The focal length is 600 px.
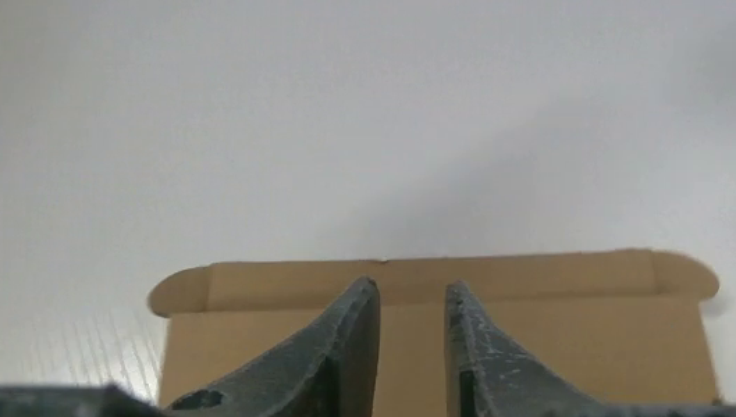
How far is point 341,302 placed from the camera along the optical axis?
0.414 ft

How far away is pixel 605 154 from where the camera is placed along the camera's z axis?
0.933 ft

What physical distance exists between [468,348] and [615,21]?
11.36 inches

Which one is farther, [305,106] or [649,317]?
[305,106]

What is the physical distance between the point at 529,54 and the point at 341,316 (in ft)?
0.80

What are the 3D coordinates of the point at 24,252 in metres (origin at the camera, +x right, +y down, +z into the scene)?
(-0.154, 0.020, 0.288)

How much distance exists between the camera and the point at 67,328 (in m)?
0.27

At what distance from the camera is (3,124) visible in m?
0.33

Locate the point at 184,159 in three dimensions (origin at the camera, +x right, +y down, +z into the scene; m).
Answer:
(-0.088, -0.024, 0.305)

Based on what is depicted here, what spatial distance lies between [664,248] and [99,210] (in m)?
0.26

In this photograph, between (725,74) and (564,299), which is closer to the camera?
(564,299)

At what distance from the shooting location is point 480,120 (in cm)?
30.1

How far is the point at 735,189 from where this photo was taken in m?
0.27

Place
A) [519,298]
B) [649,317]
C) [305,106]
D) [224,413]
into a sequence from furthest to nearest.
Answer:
[305,106], [519,298], [649,317], [224,413]

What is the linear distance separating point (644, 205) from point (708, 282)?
4.5 centimetres

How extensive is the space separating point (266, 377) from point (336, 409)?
0.02 m

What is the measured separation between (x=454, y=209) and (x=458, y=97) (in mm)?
65

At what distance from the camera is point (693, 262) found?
9.96 inches

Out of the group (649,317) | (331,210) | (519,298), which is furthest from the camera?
(331,210)

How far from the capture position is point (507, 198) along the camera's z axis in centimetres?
27.8

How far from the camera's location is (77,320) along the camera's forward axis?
0.883 ft

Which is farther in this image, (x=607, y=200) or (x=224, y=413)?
(x=607, y=200)

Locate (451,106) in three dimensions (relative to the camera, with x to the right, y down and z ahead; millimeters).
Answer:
(44, -52, 306)
